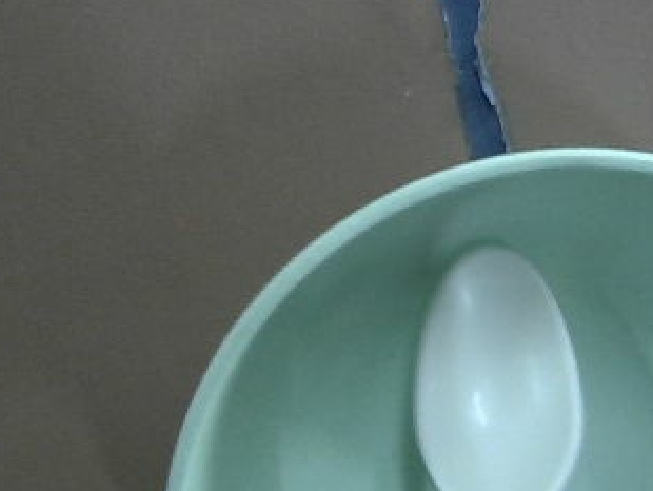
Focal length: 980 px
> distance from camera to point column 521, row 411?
0.184 meters
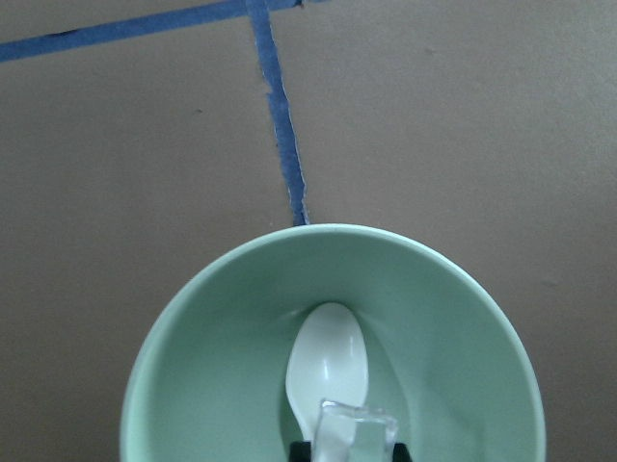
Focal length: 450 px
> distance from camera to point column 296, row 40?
0.219 meters
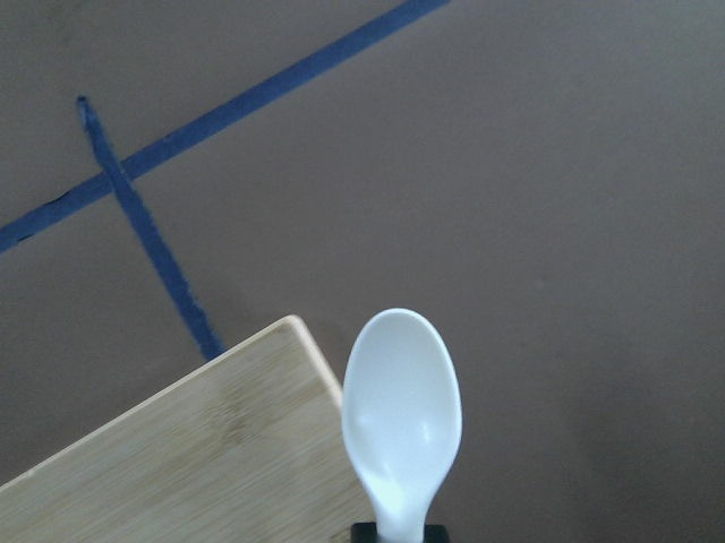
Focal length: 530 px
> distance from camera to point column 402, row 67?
0.241 meters
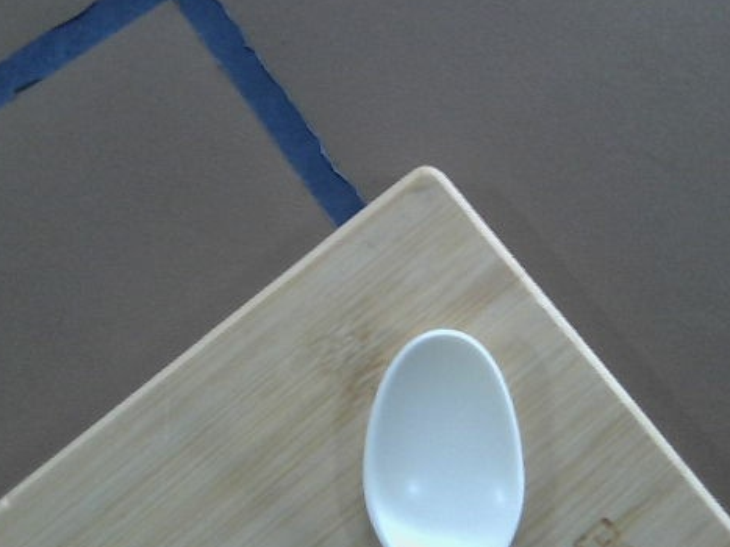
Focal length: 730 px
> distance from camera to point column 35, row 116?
0.178 meters
